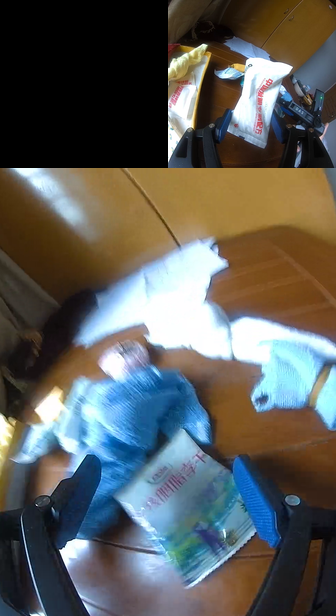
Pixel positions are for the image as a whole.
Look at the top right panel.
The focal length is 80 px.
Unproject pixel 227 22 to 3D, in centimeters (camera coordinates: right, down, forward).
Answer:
(-17.4, -45.6, 44.0)

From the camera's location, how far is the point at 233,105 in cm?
18.9

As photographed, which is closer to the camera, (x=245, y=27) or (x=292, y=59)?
(x=245, y=27)

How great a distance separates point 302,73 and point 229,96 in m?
1.696

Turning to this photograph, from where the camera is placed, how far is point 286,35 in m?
0.502

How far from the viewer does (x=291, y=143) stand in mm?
46

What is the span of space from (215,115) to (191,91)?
73mm

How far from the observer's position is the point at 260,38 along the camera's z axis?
1.775 feet

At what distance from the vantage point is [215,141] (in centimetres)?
5.7

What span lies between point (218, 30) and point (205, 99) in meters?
0.432

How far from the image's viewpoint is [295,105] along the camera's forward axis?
160 mm

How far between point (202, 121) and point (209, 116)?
2.0 cm

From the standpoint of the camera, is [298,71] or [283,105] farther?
[298,71]

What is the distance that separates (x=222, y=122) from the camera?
0.078 metres

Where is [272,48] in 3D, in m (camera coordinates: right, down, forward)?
(0.174, -0.292, 0.599)

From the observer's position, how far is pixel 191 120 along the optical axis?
0.108 meters

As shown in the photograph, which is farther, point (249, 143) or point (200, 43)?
point (200, 43)
